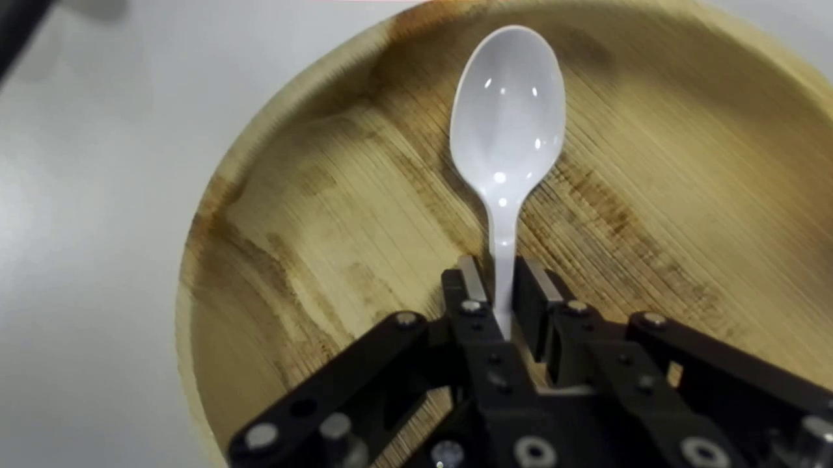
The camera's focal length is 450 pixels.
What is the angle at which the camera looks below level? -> 77°.
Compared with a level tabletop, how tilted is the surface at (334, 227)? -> 5°.
